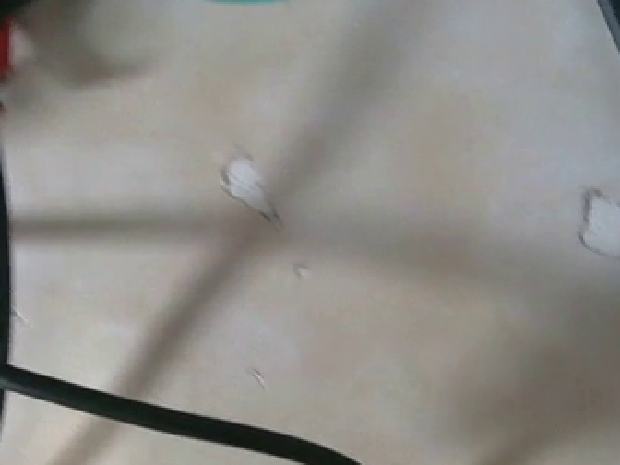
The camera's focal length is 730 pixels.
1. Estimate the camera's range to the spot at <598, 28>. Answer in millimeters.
105 mm
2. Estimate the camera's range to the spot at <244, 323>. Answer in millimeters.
109 mm
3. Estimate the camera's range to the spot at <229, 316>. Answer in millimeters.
109 mm
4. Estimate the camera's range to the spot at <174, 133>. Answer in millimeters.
108 mm
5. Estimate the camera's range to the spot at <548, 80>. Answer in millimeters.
106 mm
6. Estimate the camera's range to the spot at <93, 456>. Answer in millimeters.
110 mm
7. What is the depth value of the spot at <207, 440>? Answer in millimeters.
108 mm
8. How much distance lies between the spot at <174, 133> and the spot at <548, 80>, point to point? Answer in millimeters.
53 mm
